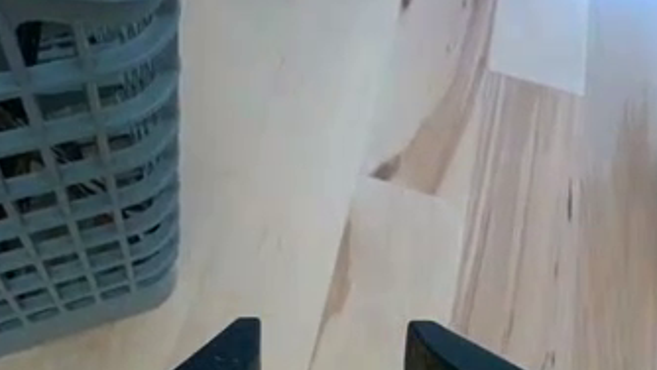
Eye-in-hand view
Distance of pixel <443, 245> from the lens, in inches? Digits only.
9.8
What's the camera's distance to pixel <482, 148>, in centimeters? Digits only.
27.9
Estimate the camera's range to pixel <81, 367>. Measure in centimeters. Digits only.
19.7
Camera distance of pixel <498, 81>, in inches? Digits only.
11.9
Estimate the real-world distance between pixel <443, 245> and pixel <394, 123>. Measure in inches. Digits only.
2.3
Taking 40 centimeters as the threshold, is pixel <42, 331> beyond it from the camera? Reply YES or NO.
NO.
